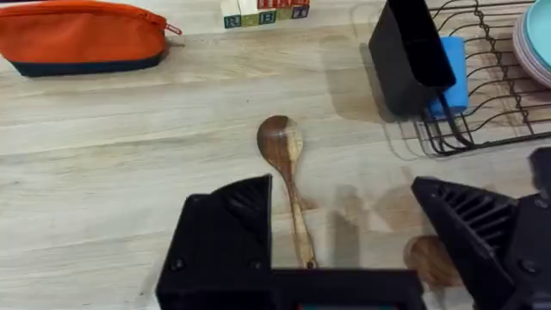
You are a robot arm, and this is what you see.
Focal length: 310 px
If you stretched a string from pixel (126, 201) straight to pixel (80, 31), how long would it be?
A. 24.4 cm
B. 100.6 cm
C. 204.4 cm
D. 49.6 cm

A

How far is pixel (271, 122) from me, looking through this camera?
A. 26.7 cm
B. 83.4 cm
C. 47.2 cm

C

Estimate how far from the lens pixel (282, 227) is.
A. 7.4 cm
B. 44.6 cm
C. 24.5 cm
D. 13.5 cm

B

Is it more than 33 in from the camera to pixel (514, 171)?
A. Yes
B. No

B

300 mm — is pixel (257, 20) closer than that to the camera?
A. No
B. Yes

A

